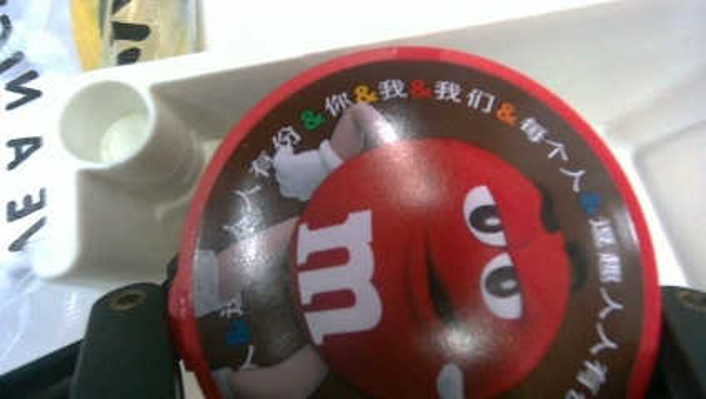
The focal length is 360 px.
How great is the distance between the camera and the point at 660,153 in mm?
141

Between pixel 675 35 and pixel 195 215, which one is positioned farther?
pixel 675 35

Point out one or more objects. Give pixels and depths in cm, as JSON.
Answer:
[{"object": "red candy tin", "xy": [417, 241], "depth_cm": 4.4}]

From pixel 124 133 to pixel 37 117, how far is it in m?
0.118

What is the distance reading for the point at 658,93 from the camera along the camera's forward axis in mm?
123

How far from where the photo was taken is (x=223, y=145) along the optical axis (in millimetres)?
48

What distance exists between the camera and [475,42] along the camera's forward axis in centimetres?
7.5

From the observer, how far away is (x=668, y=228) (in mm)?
142

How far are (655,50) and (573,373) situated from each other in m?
0.099

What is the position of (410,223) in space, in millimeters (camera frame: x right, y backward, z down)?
(7, -44, 3)

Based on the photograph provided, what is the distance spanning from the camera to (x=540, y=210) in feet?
0.148

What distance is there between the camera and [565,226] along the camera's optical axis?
0.045 metres

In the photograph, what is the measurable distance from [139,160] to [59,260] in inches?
0.79

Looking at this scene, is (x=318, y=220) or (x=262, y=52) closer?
(x=318, y=220)

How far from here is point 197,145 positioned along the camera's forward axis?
3.22 inches

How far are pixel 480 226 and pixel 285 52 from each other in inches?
1.85

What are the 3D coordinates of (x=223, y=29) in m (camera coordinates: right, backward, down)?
(-0.055, -0.156, -0.075)

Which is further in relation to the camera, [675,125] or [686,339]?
[675,125]
